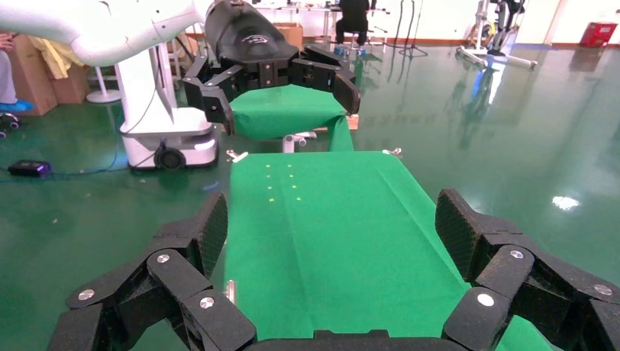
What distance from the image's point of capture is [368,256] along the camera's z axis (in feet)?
2.469

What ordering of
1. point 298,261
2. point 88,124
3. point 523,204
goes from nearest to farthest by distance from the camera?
point 298,261 → point 523,204 → point 88,124

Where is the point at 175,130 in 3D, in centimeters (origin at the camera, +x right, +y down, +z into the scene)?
(-82.4, -27.8, 204.0)

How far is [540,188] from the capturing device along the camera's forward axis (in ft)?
6.833

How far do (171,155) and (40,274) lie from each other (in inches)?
36.03

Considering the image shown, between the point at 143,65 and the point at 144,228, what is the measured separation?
2.915 ft

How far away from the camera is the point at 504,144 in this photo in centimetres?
257.2

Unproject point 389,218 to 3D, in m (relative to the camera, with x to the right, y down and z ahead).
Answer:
(0.208, 0.113, 0.868)

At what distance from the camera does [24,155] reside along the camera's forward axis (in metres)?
2.273

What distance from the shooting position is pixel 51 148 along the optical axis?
2343mm

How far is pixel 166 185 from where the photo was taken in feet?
6.487

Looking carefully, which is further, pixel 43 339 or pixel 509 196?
pixel 509 196

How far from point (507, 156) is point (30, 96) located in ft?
12.245

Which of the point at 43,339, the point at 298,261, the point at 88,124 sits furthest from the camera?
the point at 88,124

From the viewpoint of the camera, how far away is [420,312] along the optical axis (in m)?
0.630

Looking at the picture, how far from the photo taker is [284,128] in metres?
1.570

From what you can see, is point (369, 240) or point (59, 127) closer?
point (369, 240)

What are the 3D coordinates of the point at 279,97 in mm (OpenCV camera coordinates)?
(-155, -394, 1686)

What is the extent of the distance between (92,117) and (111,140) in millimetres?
558

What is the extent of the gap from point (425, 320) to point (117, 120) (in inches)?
114.77

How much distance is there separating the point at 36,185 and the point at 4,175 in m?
0.286

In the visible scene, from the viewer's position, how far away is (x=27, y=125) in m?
2.672

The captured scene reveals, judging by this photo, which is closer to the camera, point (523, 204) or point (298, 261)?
point (298, 261)
